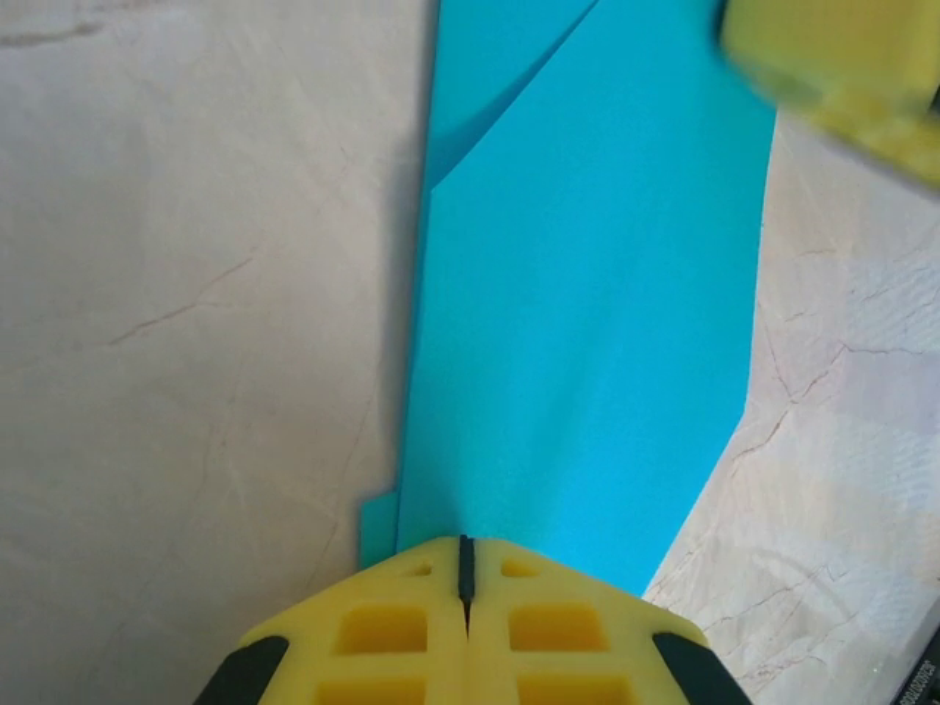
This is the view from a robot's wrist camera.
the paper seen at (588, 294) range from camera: 10 cm
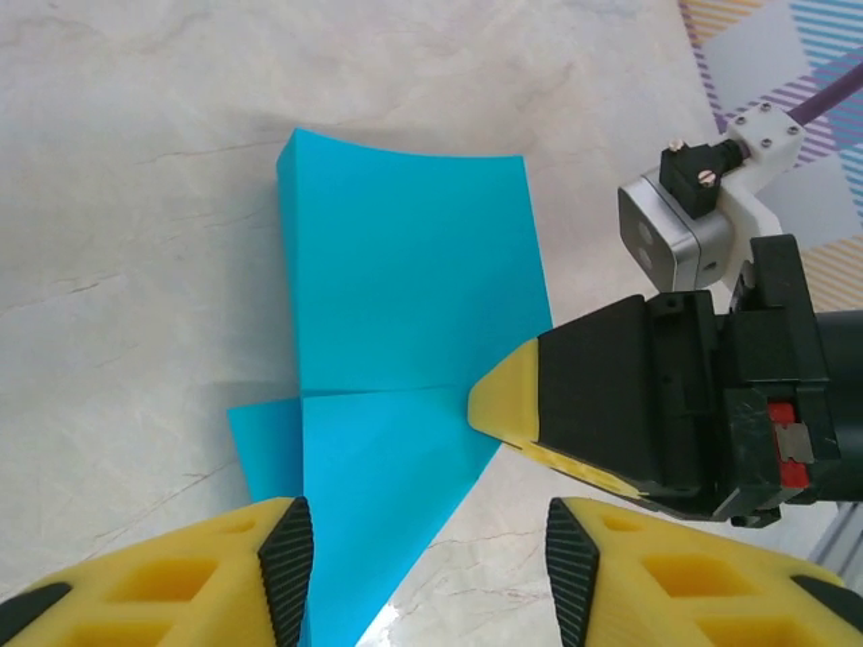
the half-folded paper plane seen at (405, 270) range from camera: 21 cm
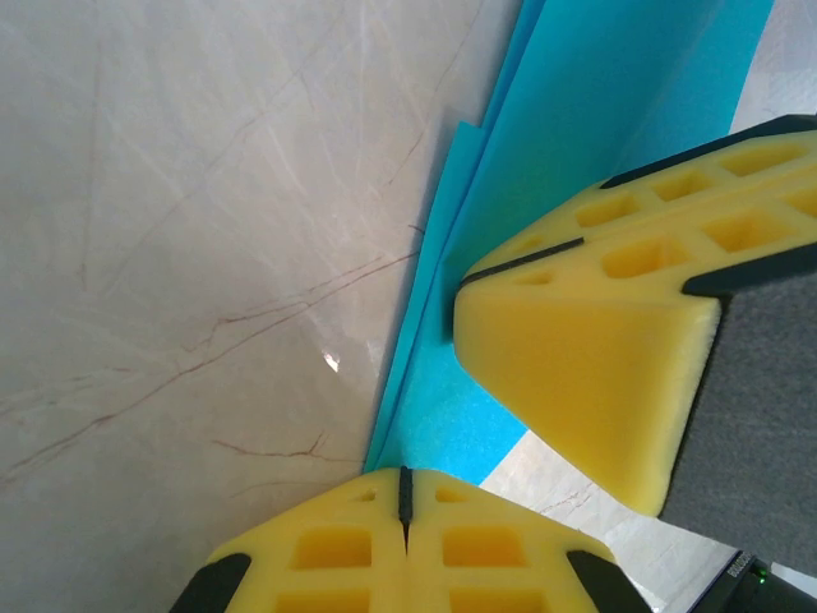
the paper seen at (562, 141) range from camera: 9 cm
